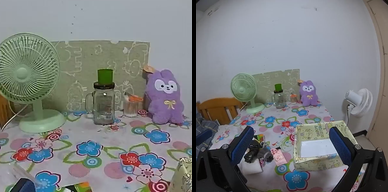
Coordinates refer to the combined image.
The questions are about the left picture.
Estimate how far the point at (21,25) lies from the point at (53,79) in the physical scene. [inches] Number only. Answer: 12.5
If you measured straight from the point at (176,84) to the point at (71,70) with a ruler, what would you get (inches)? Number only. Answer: 16.1
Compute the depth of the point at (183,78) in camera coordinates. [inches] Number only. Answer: 31.0
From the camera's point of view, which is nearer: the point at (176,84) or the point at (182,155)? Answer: point at (182,155)
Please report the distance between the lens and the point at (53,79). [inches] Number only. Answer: 22.8
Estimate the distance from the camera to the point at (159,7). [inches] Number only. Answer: 27.8
